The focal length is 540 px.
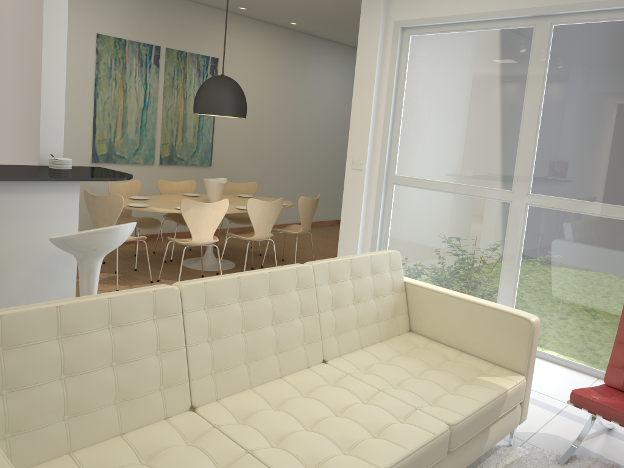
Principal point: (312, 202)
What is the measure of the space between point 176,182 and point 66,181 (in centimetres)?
348

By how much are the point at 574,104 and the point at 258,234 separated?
317cm

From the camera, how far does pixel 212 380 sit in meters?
2.25

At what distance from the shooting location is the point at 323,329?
2750 mm

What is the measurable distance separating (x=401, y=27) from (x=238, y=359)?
12.2ft

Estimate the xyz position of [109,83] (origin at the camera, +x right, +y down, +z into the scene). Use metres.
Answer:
(-2.42, -1.42, 6.44)

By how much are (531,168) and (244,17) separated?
197 inches

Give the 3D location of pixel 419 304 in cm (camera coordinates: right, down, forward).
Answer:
(65, 61, 324)

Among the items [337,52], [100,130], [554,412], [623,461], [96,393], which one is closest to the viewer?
[96,393]

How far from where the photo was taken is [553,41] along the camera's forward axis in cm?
413

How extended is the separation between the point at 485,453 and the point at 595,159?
7.53ft

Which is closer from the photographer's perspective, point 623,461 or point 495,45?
point 623,461

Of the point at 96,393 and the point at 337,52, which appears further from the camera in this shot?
the point at 337,52

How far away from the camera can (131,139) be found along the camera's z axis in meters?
6.75

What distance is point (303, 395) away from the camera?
7.87ft

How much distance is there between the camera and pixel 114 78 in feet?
21.3

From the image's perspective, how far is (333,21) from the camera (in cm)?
760

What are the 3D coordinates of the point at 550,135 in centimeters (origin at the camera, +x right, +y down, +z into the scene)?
(184, -51, 417)

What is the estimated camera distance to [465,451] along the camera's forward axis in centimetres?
238

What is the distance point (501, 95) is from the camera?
14.5ft

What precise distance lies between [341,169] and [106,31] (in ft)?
15.6

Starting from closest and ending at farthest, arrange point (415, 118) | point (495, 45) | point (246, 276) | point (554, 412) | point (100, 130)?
point (246, 276) → point (554, 412) → point (495, 45) → point (415, 118) → point (100, 130)
